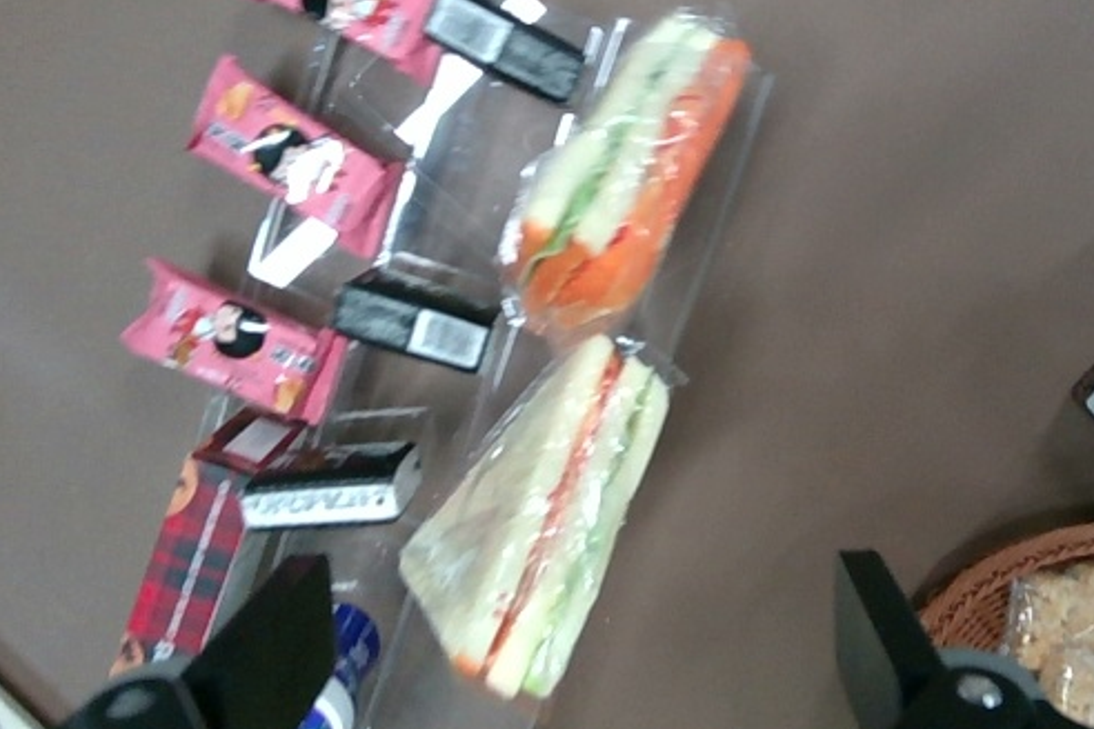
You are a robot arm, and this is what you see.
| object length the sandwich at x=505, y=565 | 147 mm. |
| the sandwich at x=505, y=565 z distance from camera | 319 mm. |
